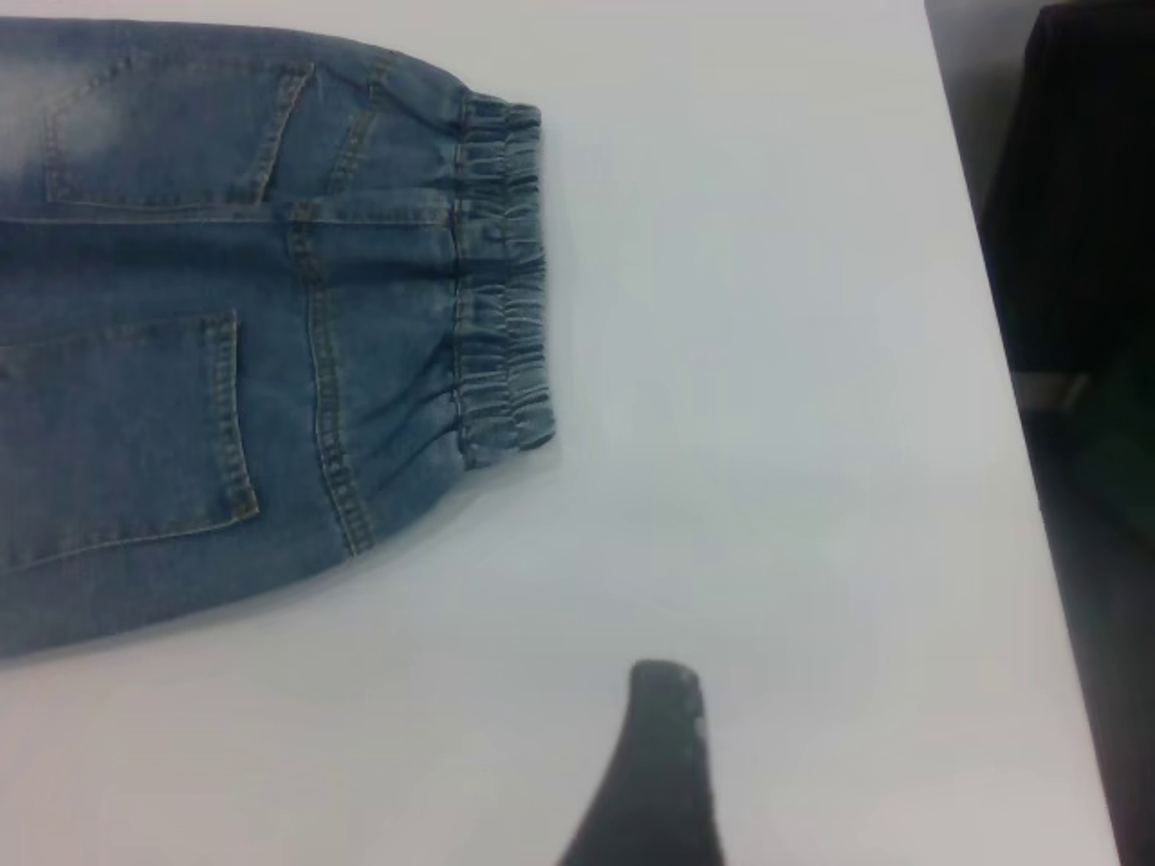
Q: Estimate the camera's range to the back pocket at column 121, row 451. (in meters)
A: Somewhere near 0.471 m.
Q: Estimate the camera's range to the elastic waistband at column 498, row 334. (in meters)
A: Somewhere near 0.496 m.
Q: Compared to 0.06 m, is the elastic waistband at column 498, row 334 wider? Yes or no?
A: no
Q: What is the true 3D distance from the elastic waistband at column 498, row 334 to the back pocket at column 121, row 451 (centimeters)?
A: approx 16.9 cm
